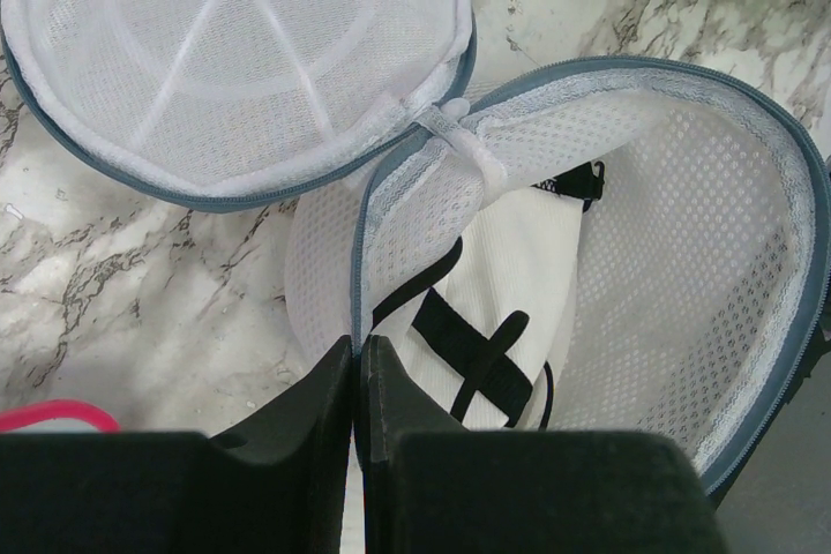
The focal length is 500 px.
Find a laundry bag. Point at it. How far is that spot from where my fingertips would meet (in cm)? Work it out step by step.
Where the fingertips would meet: at (359, 345), depth ≈ 14.9 cm
Laundry bag: at (578, 245), depth ≈ 22.4 cm
Forward = object depth − fingertip depth = 22.4 − 14.9 = 7.5 cm
Right of the fingertips ≈ 9.5 cm
Down from the fingertips ≈ -3.6 cm
Distance = √(forward² + right² + down²) = √(7.5² + 9.5² + (-3.6)²) = 12.6 cm
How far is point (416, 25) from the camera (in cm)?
16.9
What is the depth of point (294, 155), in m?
0.166
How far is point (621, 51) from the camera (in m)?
0.296
